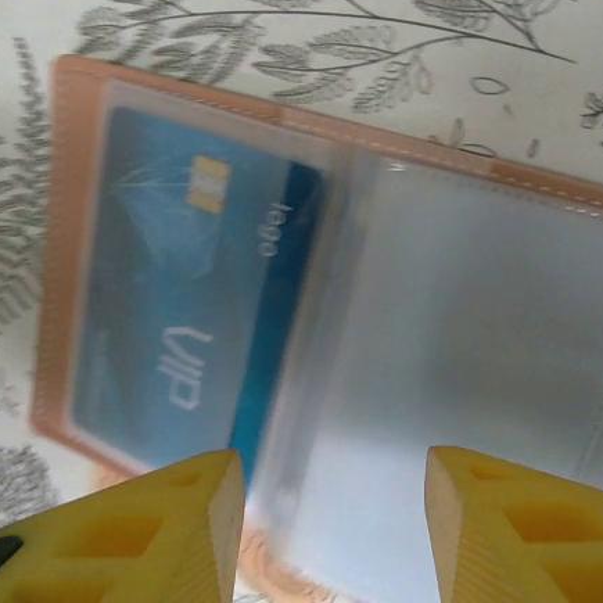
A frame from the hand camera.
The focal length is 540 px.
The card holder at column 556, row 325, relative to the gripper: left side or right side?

right

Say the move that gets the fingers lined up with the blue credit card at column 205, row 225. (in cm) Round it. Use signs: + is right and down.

[-3, -3]

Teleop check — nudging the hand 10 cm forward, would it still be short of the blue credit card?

No.

